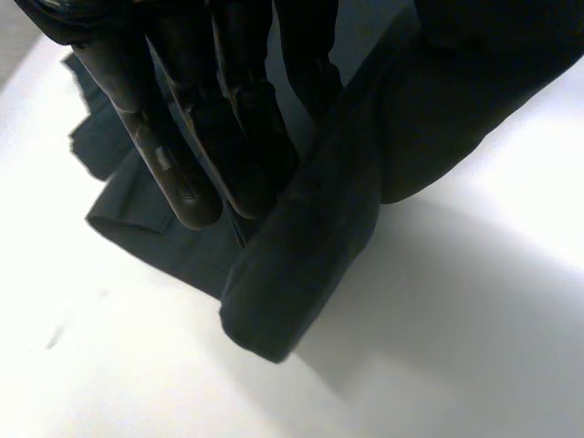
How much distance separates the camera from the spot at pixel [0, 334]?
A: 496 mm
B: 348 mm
B: 348 mm
